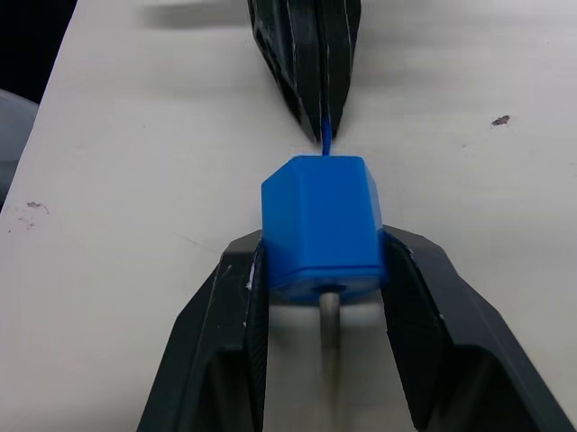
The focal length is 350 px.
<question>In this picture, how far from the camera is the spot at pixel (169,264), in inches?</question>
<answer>4.0in</answer>
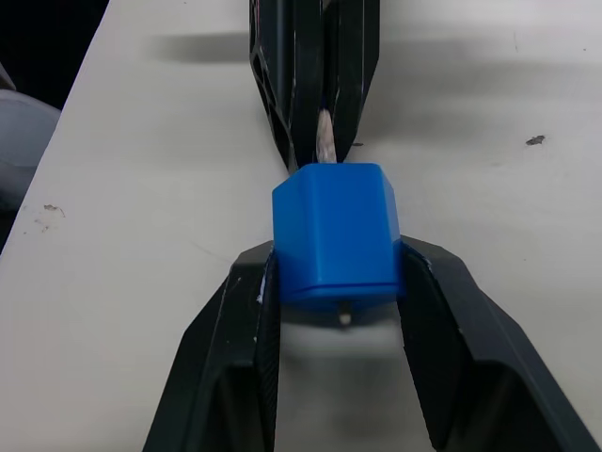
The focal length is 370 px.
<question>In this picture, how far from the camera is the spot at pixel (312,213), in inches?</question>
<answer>3.2in</answer>
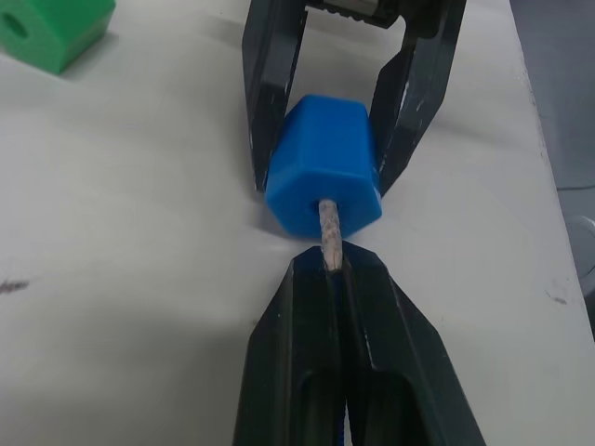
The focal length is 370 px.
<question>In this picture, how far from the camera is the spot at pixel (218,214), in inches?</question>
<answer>4.5in</answer>
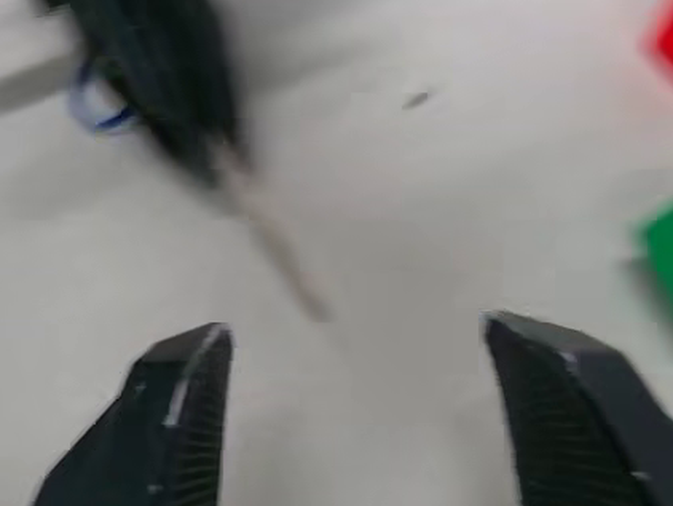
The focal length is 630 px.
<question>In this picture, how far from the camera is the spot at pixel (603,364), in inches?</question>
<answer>2.9in</answer>
